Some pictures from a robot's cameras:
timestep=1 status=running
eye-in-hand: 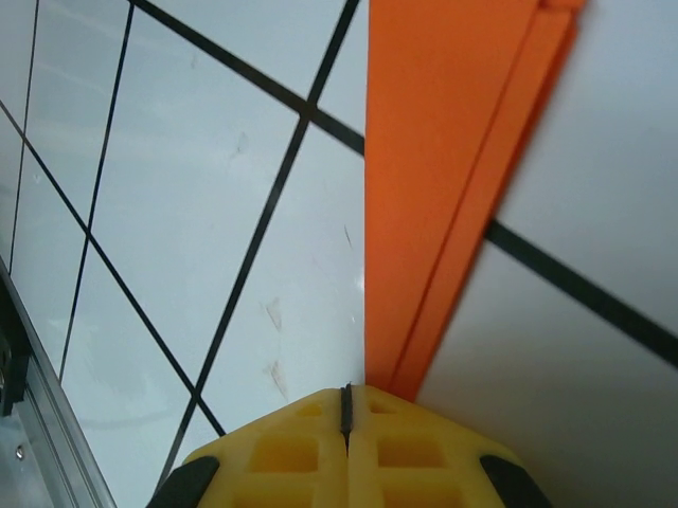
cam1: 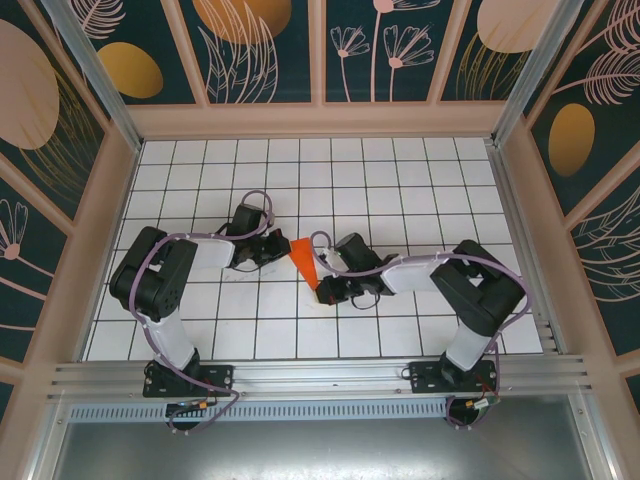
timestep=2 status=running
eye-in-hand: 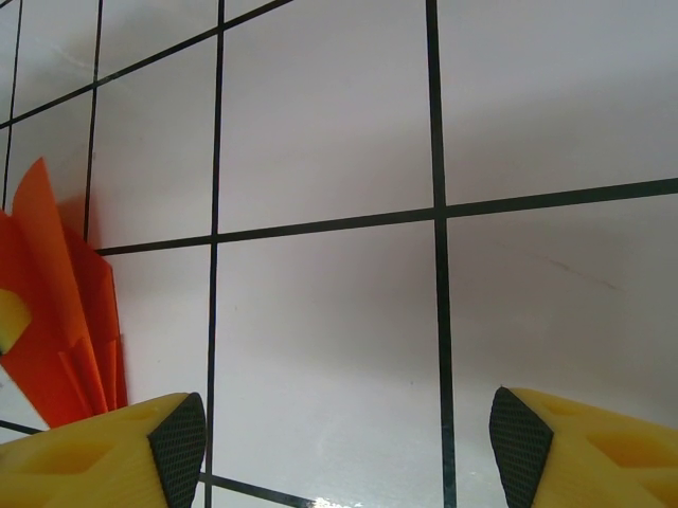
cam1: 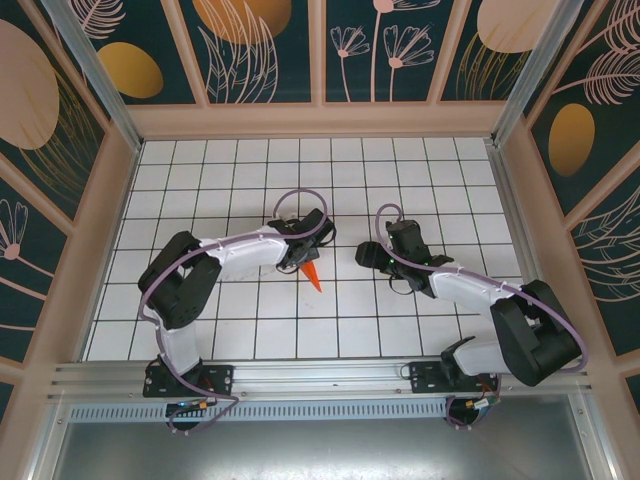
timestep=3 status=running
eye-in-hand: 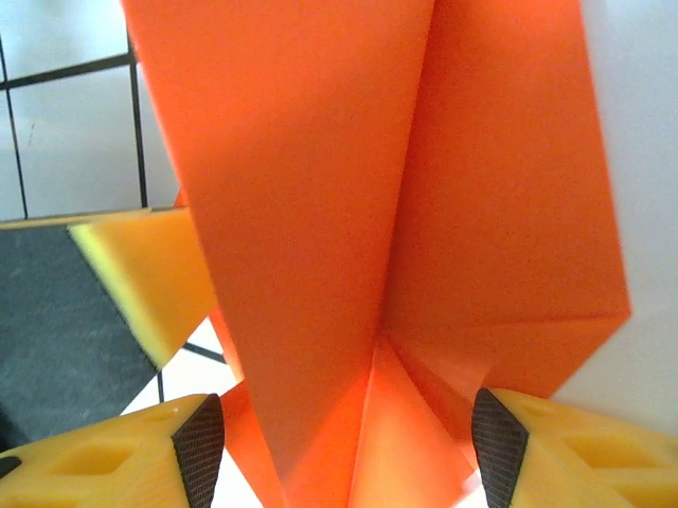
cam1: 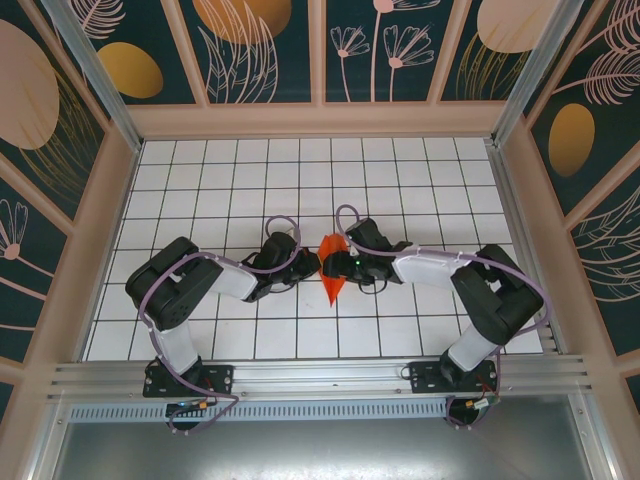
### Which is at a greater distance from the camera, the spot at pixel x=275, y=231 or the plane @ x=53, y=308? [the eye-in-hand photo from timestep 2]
the plane @ x=53, y=308

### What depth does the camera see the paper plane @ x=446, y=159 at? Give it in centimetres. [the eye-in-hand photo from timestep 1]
approx. 7.9 cm

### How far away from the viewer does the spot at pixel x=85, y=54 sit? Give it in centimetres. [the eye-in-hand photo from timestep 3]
approx. 15.5 cm

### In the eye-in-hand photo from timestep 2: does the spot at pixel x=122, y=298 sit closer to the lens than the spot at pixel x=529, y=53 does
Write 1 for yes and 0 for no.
0

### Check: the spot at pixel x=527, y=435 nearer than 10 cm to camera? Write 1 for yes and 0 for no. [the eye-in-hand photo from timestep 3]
1

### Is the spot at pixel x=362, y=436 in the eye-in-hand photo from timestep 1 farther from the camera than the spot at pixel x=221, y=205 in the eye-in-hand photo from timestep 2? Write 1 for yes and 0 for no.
0

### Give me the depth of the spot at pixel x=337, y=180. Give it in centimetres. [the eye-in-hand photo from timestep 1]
approx. 9.6 cm

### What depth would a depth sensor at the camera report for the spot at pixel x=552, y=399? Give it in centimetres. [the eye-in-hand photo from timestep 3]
approx. 8.7 cm

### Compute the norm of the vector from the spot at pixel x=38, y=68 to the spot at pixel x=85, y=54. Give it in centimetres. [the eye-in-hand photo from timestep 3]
approx. 3.7 cm

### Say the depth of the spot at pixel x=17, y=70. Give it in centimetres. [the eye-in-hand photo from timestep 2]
approx. 29.2 cm

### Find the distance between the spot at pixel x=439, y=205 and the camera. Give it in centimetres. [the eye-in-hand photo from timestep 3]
approx. 9.3 cm

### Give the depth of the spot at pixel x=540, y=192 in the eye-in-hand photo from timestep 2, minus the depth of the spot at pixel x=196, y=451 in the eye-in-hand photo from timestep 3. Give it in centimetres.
4.2 cm

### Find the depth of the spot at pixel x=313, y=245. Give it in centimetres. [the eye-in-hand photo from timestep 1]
approx. 10.2 cm

